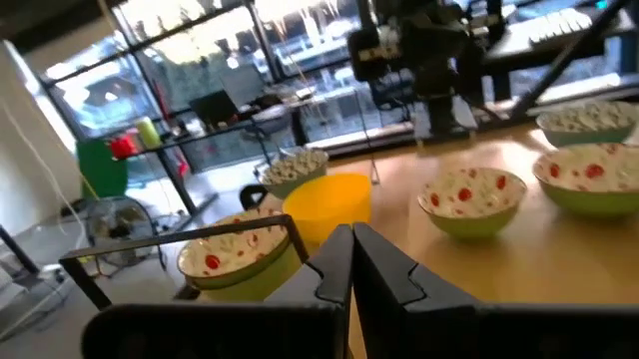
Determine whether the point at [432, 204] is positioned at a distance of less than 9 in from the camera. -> no
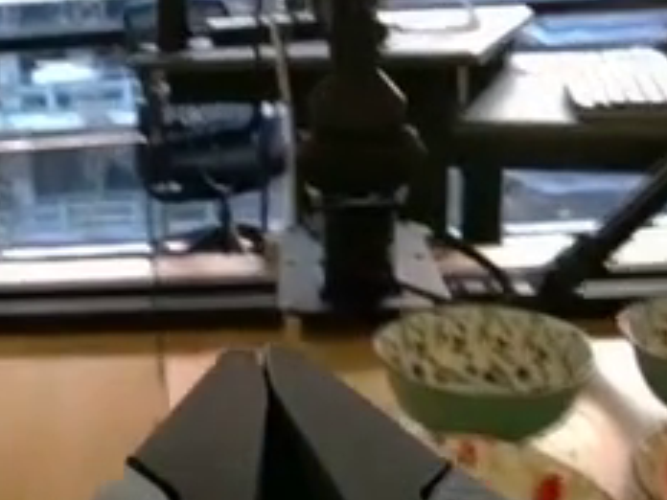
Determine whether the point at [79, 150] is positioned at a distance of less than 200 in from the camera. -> yes
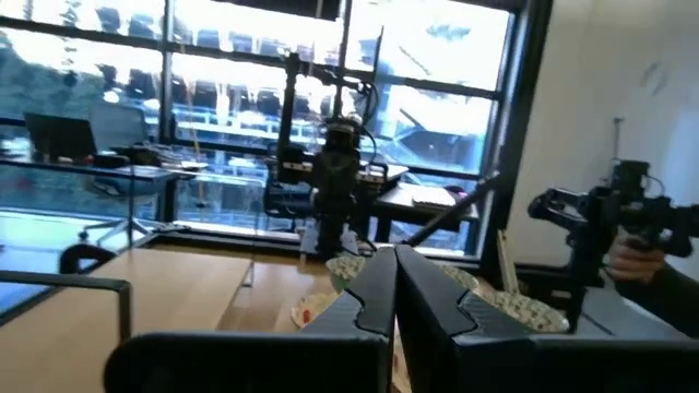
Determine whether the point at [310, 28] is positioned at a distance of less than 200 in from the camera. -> yes
